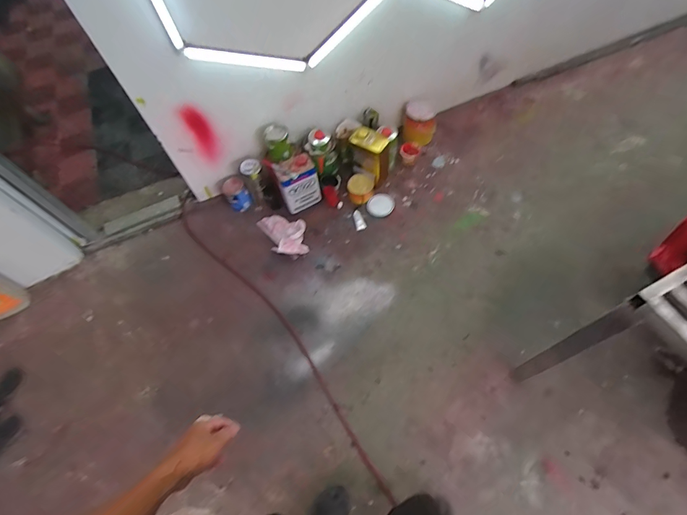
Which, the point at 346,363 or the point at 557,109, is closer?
the point at 346,363

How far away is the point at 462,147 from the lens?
1880 millimetres

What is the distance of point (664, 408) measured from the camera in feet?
4.16

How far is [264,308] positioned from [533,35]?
195.9cm

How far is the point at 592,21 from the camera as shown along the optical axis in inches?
78.86

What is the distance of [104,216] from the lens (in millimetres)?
1963

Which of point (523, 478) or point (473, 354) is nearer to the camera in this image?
point (523, 478)

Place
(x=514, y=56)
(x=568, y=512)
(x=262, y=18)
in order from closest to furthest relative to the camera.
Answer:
(x=568, y=512)
(x=262, y=18)
(x=514, y=56)

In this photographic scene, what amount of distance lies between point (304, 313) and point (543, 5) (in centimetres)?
188.3

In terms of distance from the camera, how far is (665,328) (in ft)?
2.39

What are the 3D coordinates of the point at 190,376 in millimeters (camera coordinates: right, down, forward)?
(-597, 466, 1429)

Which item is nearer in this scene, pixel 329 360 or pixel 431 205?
pixel 329 360

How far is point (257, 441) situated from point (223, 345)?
379 millimetres

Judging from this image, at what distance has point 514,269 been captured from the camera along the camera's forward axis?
1.67 m

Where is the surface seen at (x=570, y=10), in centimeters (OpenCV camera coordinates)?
(117.3, -127.8, 188.9)

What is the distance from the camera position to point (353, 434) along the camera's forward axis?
1.29 metres

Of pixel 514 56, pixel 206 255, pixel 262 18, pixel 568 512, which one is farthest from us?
pixel 514 56

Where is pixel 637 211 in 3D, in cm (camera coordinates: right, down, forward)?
(128.9, -20.2, 160.1)

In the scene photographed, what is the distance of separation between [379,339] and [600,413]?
80.7 cm

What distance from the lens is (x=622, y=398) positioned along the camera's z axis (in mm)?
1291

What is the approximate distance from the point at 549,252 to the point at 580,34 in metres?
1.36

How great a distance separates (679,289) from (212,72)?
148.8 centimetres

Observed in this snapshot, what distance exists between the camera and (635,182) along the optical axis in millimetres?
1715
